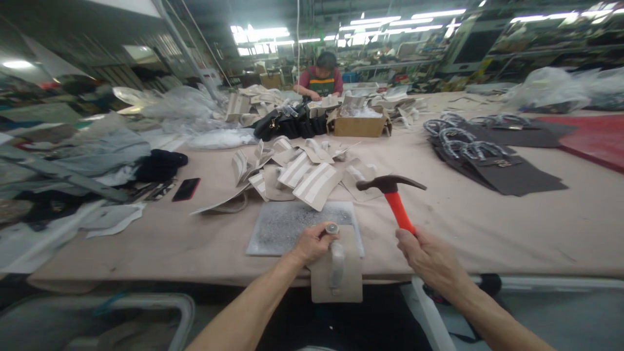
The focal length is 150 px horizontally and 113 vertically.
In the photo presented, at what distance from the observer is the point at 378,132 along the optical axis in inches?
33.13

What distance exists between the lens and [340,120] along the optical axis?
844mm

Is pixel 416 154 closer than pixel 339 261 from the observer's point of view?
No

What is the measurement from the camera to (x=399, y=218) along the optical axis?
0.269 m

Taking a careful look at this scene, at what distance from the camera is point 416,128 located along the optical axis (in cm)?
95.6

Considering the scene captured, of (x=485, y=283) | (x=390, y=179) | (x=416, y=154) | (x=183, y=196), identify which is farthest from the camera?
(x=416, y=154)

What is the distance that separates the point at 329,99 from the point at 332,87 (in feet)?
2.439

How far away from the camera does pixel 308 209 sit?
1.614 feet

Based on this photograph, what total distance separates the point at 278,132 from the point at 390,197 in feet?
2.757

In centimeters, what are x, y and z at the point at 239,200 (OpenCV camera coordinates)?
(-23.6, 11.7, 56.2)

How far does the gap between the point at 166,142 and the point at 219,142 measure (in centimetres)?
32.8

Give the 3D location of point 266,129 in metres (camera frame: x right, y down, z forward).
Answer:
(-0.221, -0.351, 0.885)

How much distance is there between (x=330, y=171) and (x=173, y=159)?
0.769m

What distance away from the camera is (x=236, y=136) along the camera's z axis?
942 millimetres

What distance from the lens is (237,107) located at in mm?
1084

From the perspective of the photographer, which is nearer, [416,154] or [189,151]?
[416,154]

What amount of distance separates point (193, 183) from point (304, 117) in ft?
2.265

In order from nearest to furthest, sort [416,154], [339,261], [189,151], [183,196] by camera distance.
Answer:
[339,261]
[183,196]
[416,154]
[189,151]

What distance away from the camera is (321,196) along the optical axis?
50.6cm

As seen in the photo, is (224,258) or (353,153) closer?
(224,258)

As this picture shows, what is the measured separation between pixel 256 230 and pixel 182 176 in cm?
55.2

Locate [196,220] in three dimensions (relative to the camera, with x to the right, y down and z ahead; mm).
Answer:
(-361, 200, 516)

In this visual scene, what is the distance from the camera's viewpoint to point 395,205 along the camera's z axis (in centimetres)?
27.3
